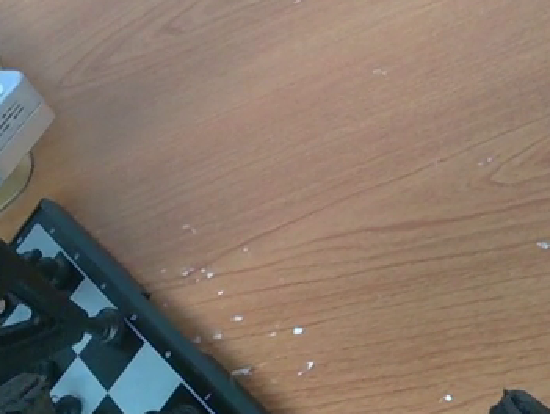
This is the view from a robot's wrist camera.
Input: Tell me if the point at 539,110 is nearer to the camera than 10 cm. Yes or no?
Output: No
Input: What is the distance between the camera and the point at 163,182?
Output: About 37.3 cm
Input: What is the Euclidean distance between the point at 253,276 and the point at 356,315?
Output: About 6.1 cm
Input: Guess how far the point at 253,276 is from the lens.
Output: About 31.8 cm
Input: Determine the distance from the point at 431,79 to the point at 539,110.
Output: About 5.8 cm
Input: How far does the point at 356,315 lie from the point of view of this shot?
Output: About 28.4 cm
